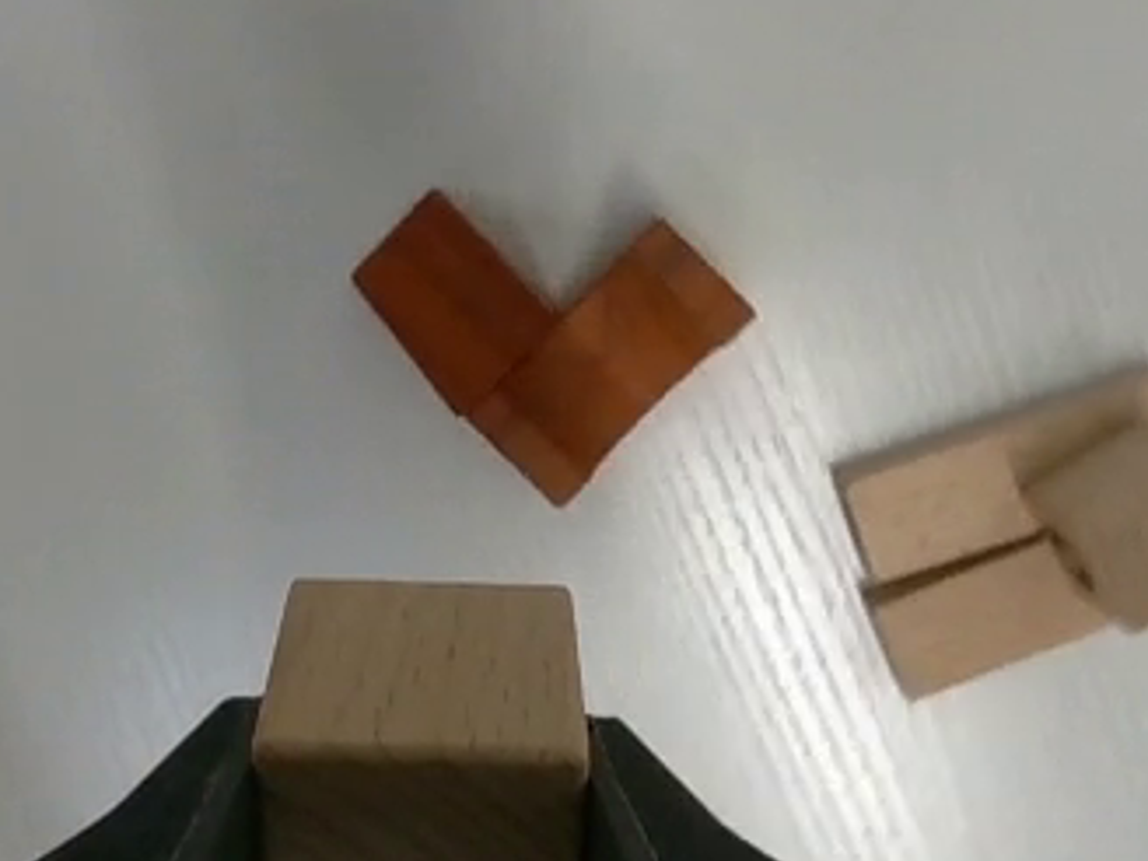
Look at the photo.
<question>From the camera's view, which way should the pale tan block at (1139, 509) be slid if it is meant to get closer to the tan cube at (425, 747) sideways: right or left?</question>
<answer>left</answer>
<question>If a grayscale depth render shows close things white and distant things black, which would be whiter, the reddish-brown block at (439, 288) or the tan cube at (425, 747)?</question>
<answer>the tan cube</answer>
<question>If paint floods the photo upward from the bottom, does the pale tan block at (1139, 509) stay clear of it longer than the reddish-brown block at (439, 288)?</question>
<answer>no</answer>
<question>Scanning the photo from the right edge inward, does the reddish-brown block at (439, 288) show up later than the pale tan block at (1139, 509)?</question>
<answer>yes</answer>
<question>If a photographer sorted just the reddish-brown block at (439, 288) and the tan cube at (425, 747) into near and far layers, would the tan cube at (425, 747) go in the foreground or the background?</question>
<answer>the foreground</answer>
